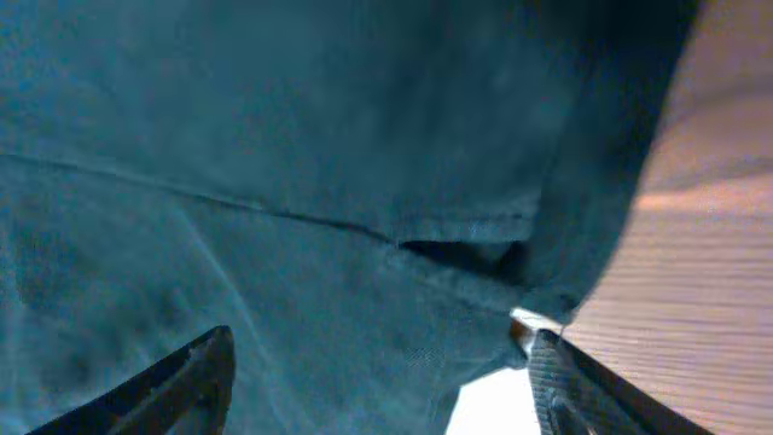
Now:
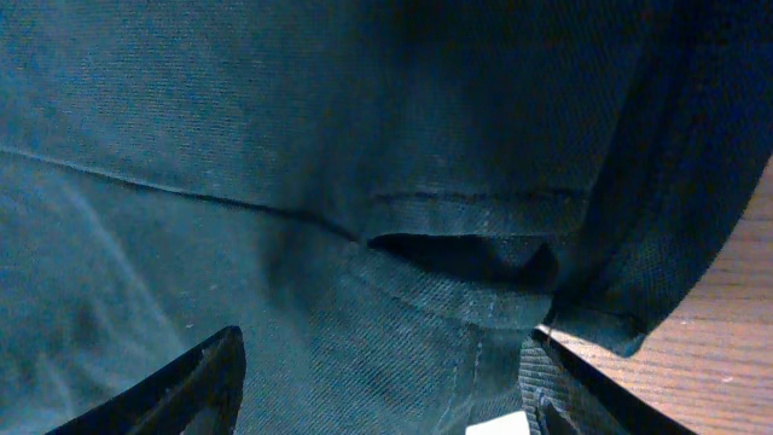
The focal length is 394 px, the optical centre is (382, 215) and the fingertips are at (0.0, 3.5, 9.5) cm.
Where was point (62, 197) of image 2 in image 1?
[164, 211]
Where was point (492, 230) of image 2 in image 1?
[476, 239]
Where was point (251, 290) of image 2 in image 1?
[312, 277]
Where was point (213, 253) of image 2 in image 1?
[285, 251]
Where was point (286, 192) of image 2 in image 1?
[344, 211]
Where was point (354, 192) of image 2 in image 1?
[391, 213]
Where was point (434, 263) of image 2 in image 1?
[441, 259]
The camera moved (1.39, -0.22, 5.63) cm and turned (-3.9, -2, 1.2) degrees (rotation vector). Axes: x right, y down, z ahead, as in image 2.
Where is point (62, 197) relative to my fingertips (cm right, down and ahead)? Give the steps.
In image 1: (164, 211)
Lens distortion: small
With the camera's turn undone = (164, 211) rotated by (3.9, 2, -1.2) degrees = (181, 189)
Disparity in x = 181 - 62 = 119 px
Pixels from centre = 181 - 382 = -201 px
Depth = (focal length * move right - pixels from centre * move ahead) / disparity = (394 * 1.39 - (-201) * 5.63) / 119 = (547.66 - (-1131.63)) / 119 = 1679.29 / 119 = 14.1 cm
Right of the camera ~ -11.7 cm
Down from the camera ~ -0.7 cm
From the fingertips = (right, down, depth) - fingertips = (-11.7, -0.7, 14.1) - (0.0, 3.5, 9.5) = (-11.7, -4.2, 4.6) cm
Would closing now pinch that exact spot? no
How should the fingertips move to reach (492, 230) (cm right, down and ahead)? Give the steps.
In image 1: (476, 239)
Lens distortion: small, but the point shifts too little to triangulate reliably
Depth ~ 9.6 cm
Right of the camera = (x - centre x) * depth / focal length = (492 - 382) * 9.6 / 394 = 2.7 cm
Down from the camera = (y - centre y) * depth / focal length = (230 - 215) * 9.6 / 394 = 0.4 cm
From the fingertips = (right, down, depth) - fingertips = (2.7, 0.4, 9.6) - (0.0, 3.5, 9.5) = (2.7, -3.1, 0.1) cm
Would closing now pinch that exact spot? no
